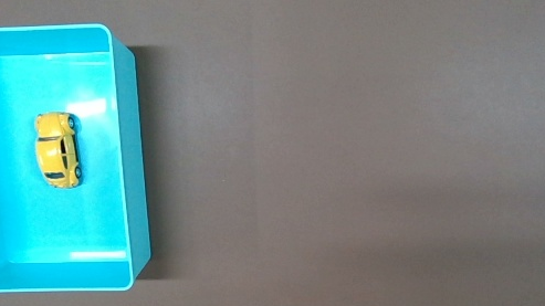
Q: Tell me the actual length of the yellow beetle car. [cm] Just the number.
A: 10.0
